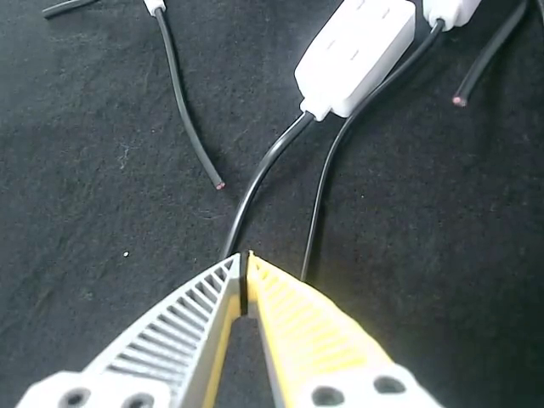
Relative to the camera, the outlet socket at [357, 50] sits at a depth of 15.0 centimetres.
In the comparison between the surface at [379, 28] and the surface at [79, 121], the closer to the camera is the surface at [379, 28].
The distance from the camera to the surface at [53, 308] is 18.8 centimetres.
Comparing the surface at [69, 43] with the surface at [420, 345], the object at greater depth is the surface at [69, 43].
